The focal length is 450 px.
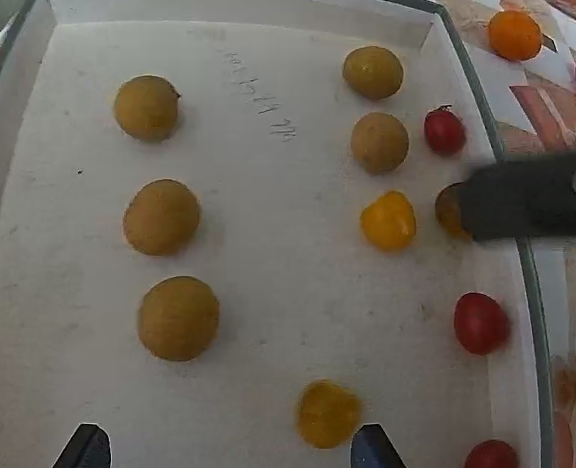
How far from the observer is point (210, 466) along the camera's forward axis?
0.438ft

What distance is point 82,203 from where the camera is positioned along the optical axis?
0.17m

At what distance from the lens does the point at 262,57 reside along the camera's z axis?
213 mm

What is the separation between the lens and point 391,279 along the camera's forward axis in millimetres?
175

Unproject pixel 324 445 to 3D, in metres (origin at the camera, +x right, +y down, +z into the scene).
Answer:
(0.014, 0.070, 0.140)

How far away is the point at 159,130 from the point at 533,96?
0.23 m

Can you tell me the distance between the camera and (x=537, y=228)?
8.3cm

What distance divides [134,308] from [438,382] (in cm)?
11.8

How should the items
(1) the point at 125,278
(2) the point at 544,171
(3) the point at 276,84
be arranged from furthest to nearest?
(3) the point at 276,84 > (1) the point at 125,278 > (2) the point at 544,171

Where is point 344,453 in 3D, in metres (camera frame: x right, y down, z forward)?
(0.022, 0.075, 0.143)

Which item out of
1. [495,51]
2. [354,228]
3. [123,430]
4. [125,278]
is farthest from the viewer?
[495,51]

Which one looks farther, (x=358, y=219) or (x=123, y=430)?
(x=358, y=219)

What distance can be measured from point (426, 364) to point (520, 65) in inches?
9.03

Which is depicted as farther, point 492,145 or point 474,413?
point 492,145

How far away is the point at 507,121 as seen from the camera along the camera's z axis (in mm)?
239

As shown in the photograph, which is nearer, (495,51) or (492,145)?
(492,145)

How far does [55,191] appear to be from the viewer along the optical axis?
0.17m

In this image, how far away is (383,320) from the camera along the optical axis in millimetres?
167

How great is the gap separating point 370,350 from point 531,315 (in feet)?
0.21

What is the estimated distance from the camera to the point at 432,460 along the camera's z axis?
0.486 ft

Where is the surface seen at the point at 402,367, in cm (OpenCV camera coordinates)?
(4.4, 4.8, 16.1)

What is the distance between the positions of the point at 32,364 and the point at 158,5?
0.18 meters

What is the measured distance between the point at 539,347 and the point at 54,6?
0.27m
